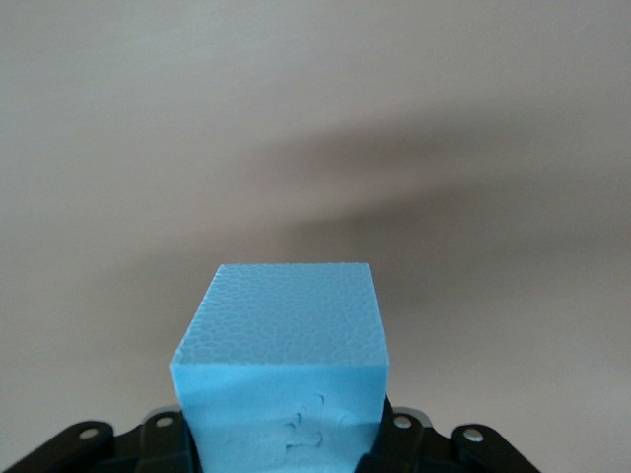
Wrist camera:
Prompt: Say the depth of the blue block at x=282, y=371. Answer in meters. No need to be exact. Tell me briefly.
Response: The blue block at x=282, y=371 appears at a camera distance of 0.11 m.

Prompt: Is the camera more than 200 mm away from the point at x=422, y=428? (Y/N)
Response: N

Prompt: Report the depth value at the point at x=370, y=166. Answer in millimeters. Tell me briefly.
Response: The z-distance from the camera to the point at x=370, y=166 is 275 mm.

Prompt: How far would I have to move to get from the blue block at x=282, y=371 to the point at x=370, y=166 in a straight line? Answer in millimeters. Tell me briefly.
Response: distance from the blue block at x=282, y=371 to the point at x=370, y=166 is roughly 197 mm

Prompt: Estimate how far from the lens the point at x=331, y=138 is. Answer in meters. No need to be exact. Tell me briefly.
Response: The point at x=331, y=138 has a depth from the camera of 0.27 m.

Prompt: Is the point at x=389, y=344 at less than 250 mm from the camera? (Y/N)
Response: N

